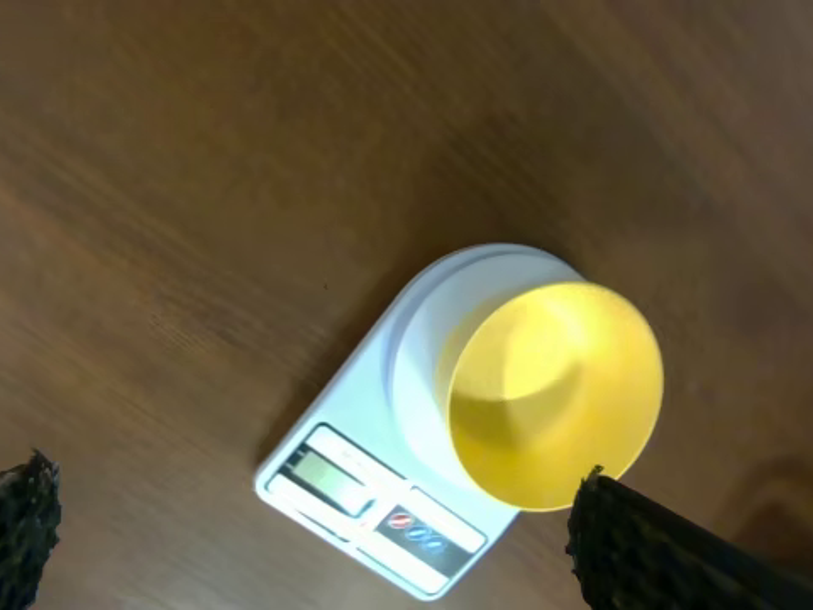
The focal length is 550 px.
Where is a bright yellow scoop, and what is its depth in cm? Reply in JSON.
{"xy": [554, 388], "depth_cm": 32.1}
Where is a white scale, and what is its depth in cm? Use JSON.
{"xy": [363, 476], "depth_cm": 33.2}
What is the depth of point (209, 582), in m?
0.345
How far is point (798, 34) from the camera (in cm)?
36.6
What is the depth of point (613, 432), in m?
0.300
